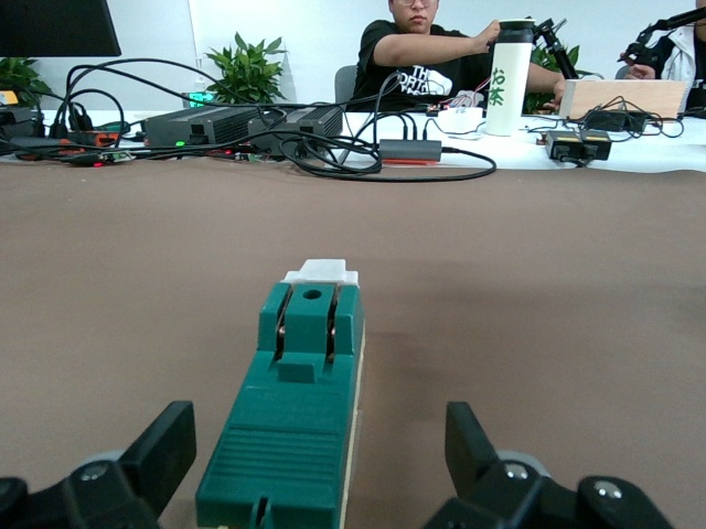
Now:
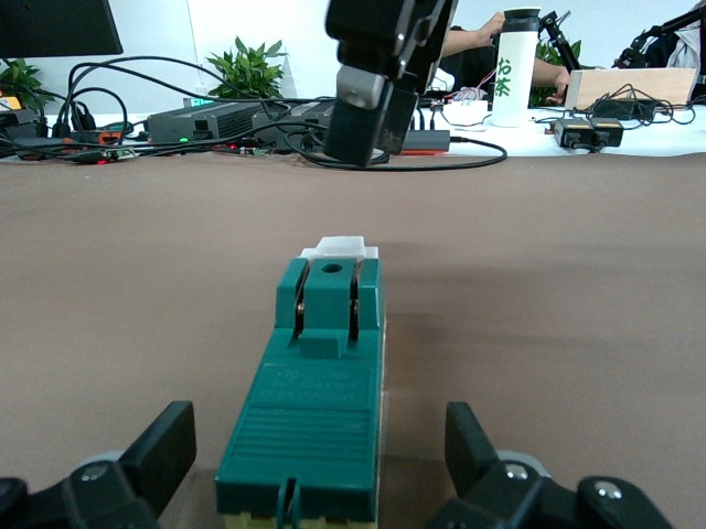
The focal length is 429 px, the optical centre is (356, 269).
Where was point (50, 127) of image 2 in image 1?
[47, 125]
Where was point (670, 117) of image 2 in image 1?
[659, 130]
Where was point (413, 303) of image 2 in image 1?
[392, 322]
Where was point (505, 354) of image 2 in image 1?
[475, 375]
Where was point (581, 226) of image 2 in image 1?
[561, 245]
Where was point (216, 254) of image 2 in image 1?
[208, 266]
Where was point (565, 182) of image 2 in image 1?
[550, 198]
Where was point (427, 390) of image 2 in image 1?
[399, 409]
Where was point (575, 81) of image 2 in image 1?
[569, 90]
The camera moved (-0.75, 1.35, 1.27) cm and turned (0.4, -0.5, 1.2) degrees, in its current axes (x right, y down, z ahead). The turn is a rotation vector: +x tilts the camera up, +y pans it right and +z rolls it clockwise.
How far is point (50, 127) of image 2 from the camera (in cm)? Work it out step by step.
Match in image 1: (47, 125)
Lens distortion: small
Without the rotation = (47, 125) rotated by (-0.4, 0.5, -1.2) degrees = (50, 136)
Parallax in y = 136 - 127 = 9 px, too small to triangulate
Estimated depth ≈ 83.7 cm
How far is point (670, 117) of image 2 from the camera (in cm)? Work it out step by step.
Match in image 1: (659, 130)
Lens distortion: small
Without the rotation = (659, 130) rotated by (-0.4, 0.5, -1.2) degrees = (661, 126)
Parallax in x = 661 - 670 = -9 px, too small to triangulate
Estimated depth ≈ 91.1 cm
